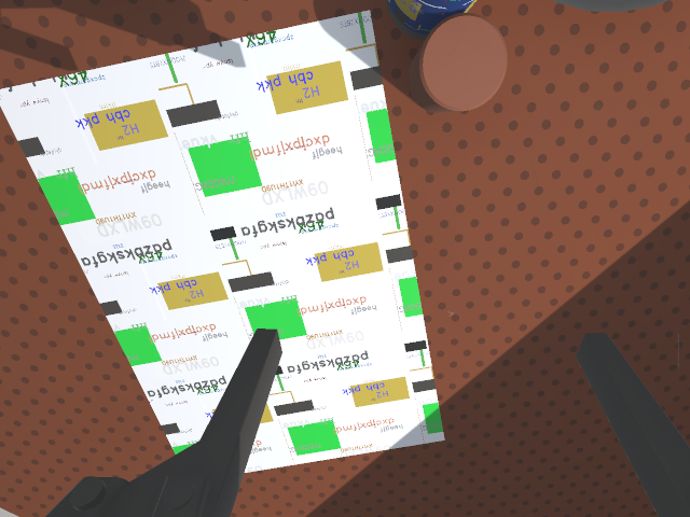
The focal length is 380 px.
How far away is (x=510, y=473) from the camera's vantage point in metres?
0.301

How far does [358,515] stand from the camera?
12.91 inches

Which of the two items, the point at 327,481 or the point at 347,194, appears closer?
the point at 347,194

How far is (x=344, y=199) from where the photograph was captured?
0.767 ft

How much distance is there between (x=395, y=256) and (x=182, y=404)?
19.5 cm

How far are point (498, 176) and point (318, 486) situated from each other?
0.282 meters

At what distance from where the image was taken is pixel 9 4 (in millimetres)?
214

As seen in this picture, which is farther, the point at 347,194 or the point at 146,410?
the point at 146,410

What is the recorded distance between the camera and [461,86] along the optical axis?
15.2 cm

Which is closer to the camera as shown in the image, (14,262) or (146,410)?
(14,262)

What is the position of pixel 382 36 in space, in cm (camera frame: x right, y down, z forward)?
(2.1, -11.9, 20.2)

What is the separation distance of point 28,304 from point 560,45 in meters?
0.365

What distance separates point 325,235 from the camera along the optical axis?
0.243 meters

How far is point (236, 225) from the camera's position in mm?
245

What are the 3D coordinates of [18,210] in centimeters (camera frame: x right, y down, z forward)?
(-19.6, -2.9, 25.3)

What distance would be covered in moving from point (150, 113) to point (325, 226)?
0.115 meters

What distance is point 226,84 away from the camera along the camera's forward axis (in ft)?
0.712
